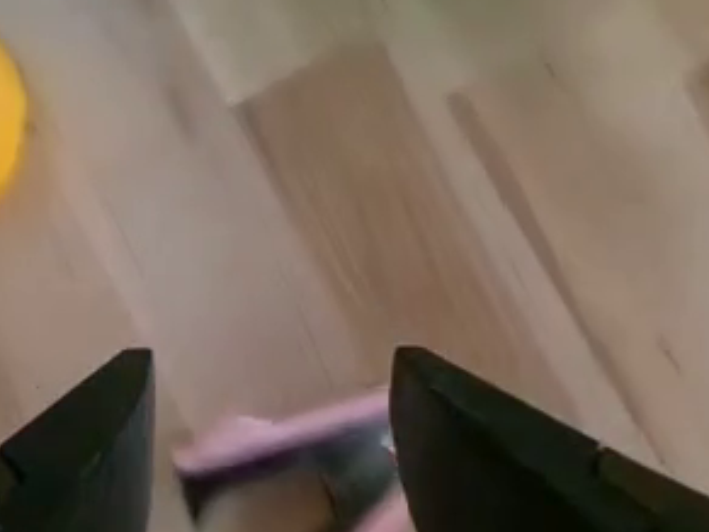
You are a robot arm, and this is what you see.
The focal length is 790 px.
The small pink staple remover near (282, 501) is how far from the camera? No need to be exact.
Answer:
17 centimetres.
Estimate the camera's range to the surface at (571, 66). No need to be exact.
Answer:
19 centimetres.
Farther one, the surface at (316, 132) or the surface at (423, 392)?
Answer:
The surface at (316, 132).
Can you tell how far the surface at (8, 110) is from the camera? No need to be exact.
Answer:
17 centimetres.
Give me the direct distance from the surface at (23, 207) to the small pink staple remover near (282, 501). No need to be exact.
Answer:
9 centimetres.
In this picture, how far from the camera is the surface at (193, 336)? No need to be exact.
Answer:
18 centimetres.
The surface at (23, 207) — depth? No need to be exact.
Answer:
18 centimetres.
